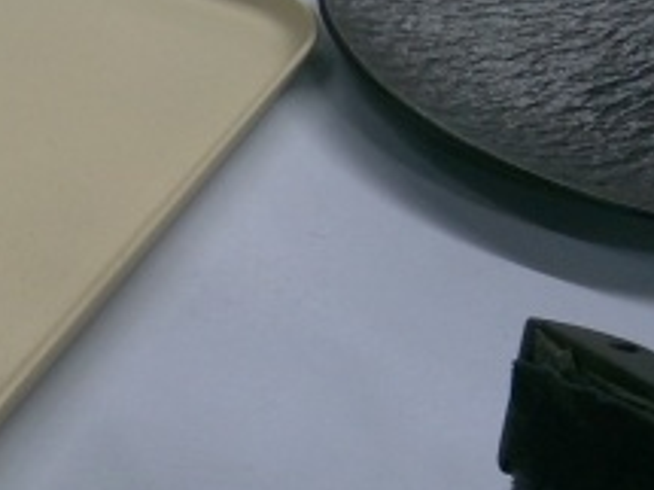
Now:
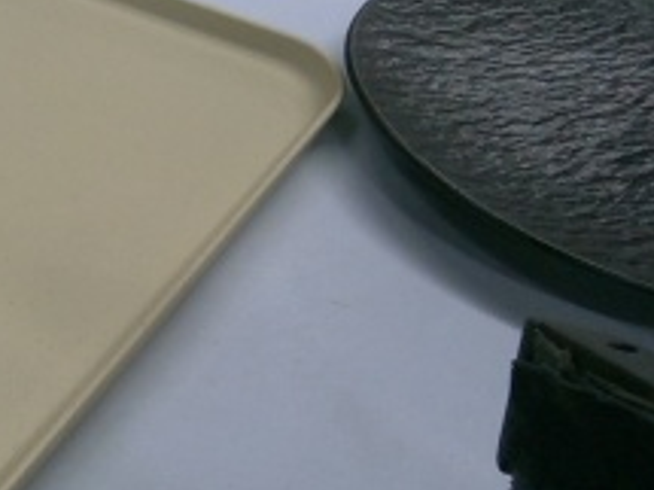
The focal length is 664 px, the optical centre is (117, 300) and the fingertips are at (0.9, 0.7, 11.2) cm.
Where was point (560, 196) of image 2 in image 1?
[531, 126]
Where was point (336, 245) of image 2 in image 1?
[311, 179]
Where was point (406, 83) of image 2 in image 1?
[379, 23]
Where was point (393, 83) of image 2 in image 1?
[367, 23]
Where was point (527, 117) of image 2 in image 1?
[500, 53]
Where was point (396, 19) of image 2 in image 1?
out of view
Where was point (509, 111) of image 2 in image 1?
[482, 47]
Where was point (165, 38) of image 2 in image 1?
out of view
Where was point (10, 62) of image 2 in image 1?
out of view
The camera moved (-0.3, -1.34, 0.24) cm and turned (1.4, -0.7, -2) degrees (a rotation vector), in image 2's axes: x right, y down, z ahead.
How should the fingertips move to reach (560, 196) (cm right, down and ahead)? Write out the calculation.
Match in image 1: (531, 126)
Lens distortion: small
Corrected for the turn = (531, 126) rotated by (-1.4, 0.7, 2) degrees = (545, 157)
Shift in y = 157 − 196 = -39 px
Pixels from centre = 157 − 300 = -143 px
Depth = (focal length × move down − pixels from centre × move ahead) ÷ shift = (664 × (-1.34) − (-143) × 0.24) ÷ (-39) = (-889.76 − (-34.32)) ÷ (-39) = -855.44 ÷ (-39) = 21.9 cm
Right of the camera ≈ 14.8 cm
Down from the camera ≈ -3.5 cm
From the fingertips = (right, down, depth) − fingertips = (14.8, -3.5, 21.9) − (0.9, 0.7, 11.2) = (13.9, -4.2, 10.7) cm
Is that point where the fingertips would close? no
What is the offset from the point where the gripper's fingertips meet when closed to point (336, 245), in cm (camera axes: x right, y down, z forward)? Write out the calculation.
Match in image 1: (311, 179)
Lens distortion: small
Corrected for the turn = (311, 179) rotated by (-1.4, 0.7, 2) degrees = (323, 202)
Shift in y = 202 − 245 = -43 px
Pixels from centre = 202 − 300 = -98 px
Depth = (focal length × move down − pixels from centre × move ahead) ÷ shift = (664 × (-1.34) − (-98) × 0.24) ÷ (-43) = (-889.76 − (-23.52)) ÷ (-43) = -866.24 ÷ (-43) = 20.1 cm
Right of the camera = (x − centre x) × depth ÷ focal length = (336 − 117) × 20.1 ÷ 664 = 6.6 cm
Down from the camera = (y − centre y) × depth ÷ focal length = (245 − 300) × 20.1 ÷ 664 = -1.7 cm
From the fingertips = (right, down, depth) − fingertips = (6.6, -1.7, 20.1) − (0.9, 0.7, 11.2) = (5.7, -2.4, 8.9) cm
Is that point where the fingertips would close? no
